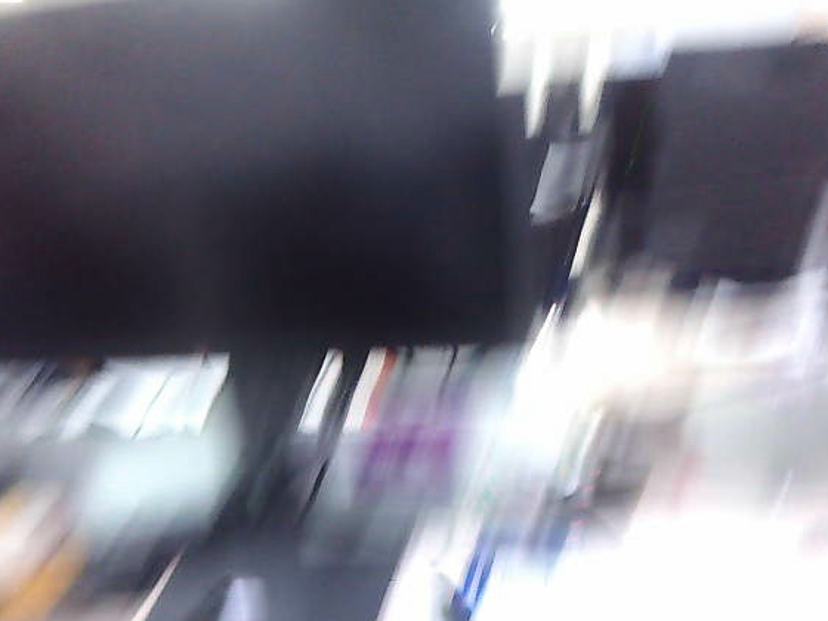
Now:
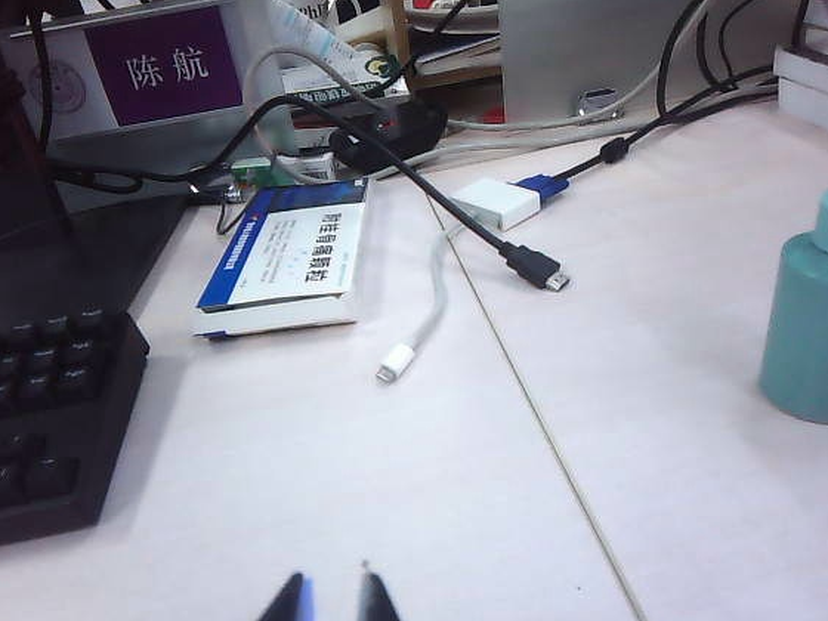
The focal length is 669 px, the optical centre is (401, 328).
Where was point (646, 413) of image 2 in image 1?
out of view
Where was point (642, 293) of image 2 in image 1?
out of view
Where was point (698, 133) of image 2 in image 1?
out of view
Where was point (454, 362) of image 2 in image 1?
out of view
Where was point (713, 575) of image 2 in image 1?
out of view
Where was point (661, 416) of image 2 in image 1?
out of view
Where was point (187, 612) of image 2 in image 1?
out of view
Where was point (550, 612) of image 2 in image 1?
out of view
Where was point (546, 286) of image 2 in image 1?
out of view
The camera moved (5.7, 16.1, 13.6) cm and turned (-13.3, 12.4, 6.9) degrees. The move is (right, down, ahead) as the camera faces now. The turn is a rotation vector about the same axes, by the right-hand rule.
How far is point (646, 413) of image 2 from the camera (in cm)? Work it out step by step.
Same point in image 1: out of view, so can't triangulate
Depth by eye ≈ 30.6 cm
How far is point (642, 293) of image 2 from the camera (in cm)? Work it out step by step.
Same point in image 1: out of view, so can't triangulate
Depth by eye ≈ 38.7 cm
